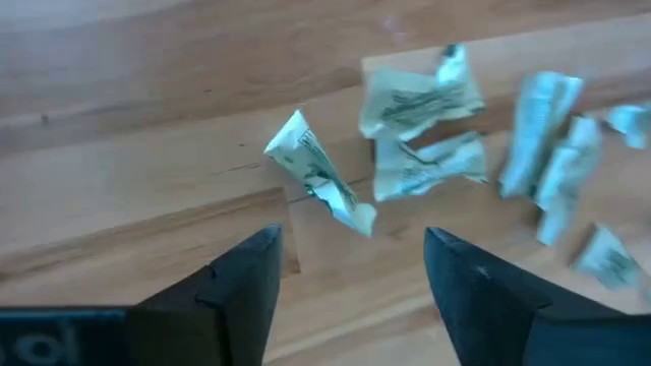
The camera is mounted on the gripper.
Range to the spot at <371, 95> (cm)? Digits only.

12

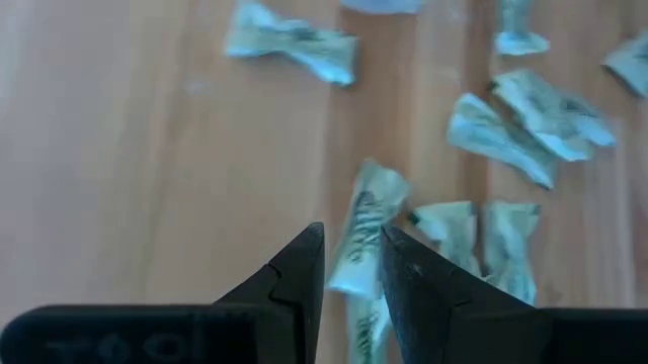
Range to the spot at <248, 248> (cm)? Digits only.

14

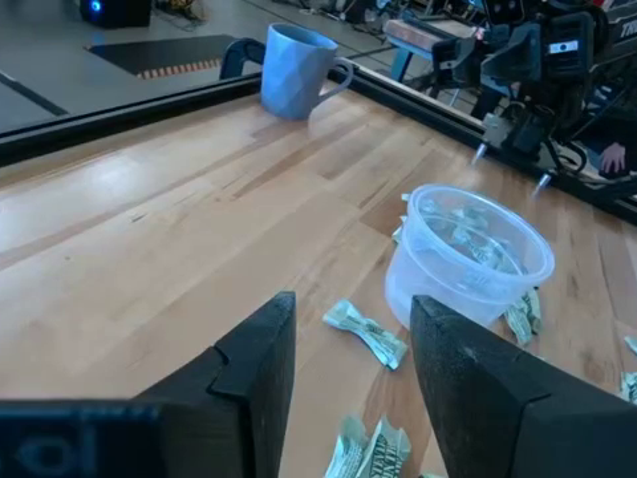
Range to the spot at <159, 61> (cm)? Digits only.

313

